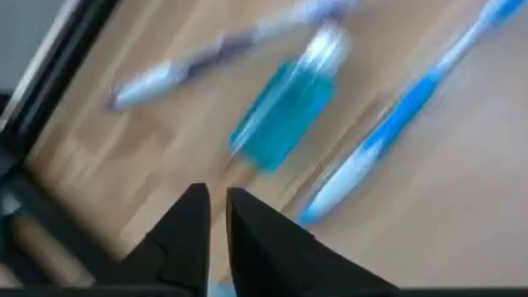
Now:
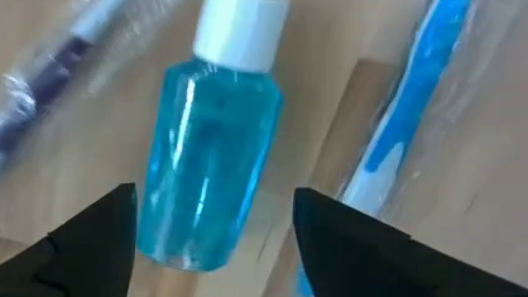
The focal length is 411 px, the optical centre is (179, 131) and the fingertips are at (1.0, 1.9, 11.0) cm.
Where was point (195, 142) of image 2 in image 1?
[283, 98]
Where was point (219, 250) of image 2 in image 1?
[269, 163]
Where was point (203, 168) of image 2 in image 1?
[281, 113]
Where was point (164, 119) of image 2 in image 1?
[274, 85]
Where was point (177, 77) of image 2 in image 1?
[289, 66]
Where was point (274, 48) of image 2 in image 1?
[337, 67]
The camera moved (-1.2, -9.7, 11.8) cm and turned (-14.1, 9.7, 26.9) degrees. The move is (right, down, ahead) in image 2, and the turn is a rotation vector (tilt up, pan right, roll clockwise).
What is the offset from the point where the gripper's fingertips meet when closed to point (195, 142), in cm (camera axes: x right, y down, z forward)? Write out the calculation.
In image 1: (283, 98)
Lens distortion: small
With the camera's turn undone = (283, 98) rotated by (14.1, -9.7, -26.9) degrees = (167, -32)
Shift in y = -32 - 142 = -174 px
Pixels from centre = -32 - 131 = -163 px
Depth = (focal length · move down - pixels from centre · move ahead) / shift = (411 · (-9.7) - (-163) · 11.8) / (-174) = (-3986.7 - (-1923.4)) / (-174) = -2063.3 / (-174) = 11.9 cm
Right of the camera = (x - centre x) · depth / focal length = (195 - 179) · 11.9 / 411 = 0.5 cm
Down from the camera = (y - centre y) · depth / focal length = (142 - 131) · 11.9 / 411 = 0.3 cm
Offset = (right, down, depth) - fingertips = (0.5, 0.3, 11.9) - (1.0, 1.9, 11.0) = (-0.5, -1.6, 0.9) cm
Between the fingers? maybe
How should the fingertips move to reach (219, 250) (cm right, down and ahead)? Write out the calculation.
In image 1: (269, 163)
Lens distortion: small
With the camera's turn undone = (269, 163) rotated by (14.1, -9.7, -26.9) degrees = (183, 37)
Shift in y = 37 - 250 = -213 px
Pixels from centre = 37 - 131 = -94 px
Depth = (focal length · move down - pixels from centre · move ahead) / shift = (411 · (-9.7) - (-94) · 11.8) / (-213) = (-3986.7 - (-1109.2)) / (-213) = -2877.5 / (-213) = 13.5 cm
Right of the camera = (x - centre x) · depth / focal length = (219 - 179) · 13.5 / 411 = 1.3 cm
Down from the camera = (y - centre y) · depth / focal length = (250 - 131) · 13.5 / 411 = 3.9 cm
Offset = (right, down, depth) - fingertips = (1.3, 3.9, 13.5) - (1.0, 1.9, 11.0) = (0.3, 2.0, 2.5) cm
Between the fingers? no
